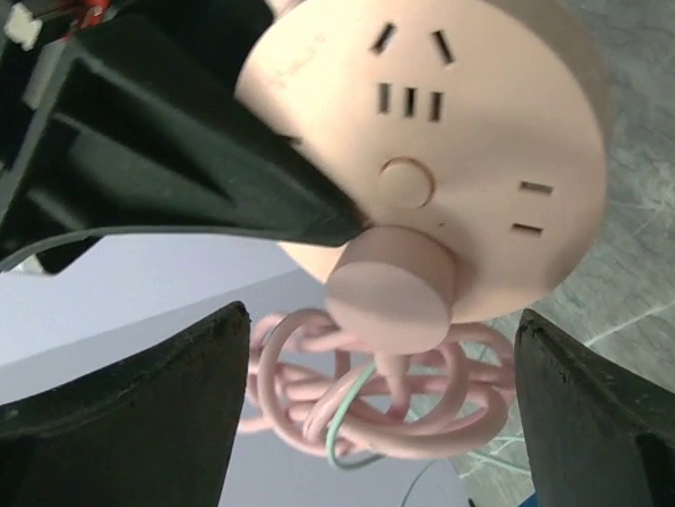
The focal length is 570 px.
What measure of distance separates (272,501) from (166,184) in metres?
0.551

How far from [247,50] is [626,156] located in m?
0.157

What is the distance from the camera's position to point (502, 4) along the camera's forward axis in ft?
0.376

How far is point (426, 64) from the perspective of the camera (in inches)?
4.93

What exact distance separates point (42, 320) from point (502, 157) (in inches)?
29.57

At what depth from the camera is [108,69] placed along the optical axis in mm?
137

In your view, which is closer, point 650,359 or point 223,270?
point 650,359

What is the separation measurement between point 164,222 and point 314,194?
5.1 cm

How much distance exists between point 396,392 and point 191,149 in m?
0.100

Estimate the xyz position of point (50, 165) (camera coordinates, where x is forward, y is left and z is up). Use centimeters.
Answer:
(17.3, 8.1, 2.5)

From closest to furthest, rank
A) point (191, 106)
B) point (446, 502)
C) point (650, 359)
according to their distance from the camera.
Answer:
point (191, 106) < point (650, 359) < point (446, 502)

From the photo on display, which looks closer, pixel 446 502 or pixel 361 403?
pixel 361 403

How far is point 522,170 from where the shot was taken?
13.2 cm

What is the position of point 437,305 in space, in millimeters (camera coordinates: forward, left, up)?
(149, -27, -14)

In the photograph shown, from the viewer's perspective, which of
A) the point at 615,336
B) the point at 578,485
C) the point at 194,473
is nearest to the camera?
the point at 578,485

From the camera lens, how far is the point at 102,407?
0.280ft

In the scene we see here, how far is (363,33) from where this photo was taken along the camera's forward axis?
0.126 m

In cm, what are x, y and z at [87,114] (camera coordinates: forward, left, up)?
(15.6, 6.4, 3.6)

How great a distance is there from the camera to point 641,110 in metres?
0.209

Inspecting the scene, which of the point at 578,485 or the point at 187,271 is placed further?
the point at 187,271

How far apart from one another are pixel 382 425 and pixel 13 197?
0.132m

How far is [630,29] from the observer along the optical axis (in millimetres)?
202

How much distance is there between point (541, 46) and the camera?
0.375 ft
